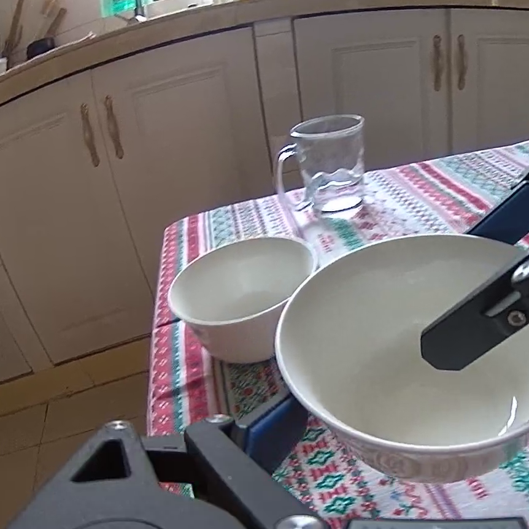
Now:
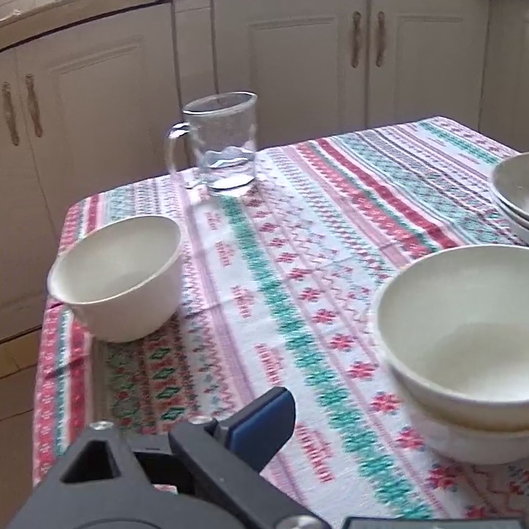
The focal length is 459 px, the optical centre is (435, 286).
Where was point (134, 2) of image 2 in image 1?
[212, 26]
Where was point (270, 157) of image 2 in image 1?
[374, 180]
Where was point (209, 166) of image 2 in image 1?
[318, 187]
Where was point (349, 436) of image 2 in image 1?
hidden
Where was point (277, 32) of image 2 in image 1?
[360, 56]
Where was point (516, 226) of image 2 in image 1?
out of view
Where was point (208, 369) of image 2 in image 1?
hidden
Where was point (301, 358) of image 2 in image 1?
hidden
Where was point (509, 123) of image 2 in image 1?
out of view
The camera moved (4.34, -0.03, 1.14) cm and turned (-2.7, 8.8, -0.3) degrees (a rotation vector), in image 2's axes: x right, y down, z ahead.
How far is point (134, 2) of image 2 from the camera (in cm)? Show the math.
In image 1: (212, 26)
Lens distortion: too large to triangulate
Estimated depth: about 62.4 cm
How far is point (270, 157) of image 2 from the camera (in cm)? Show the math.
In image 1: (374, 180)
Lens distortion: too large to triangulate
Estimated depth: about 53.4 cm
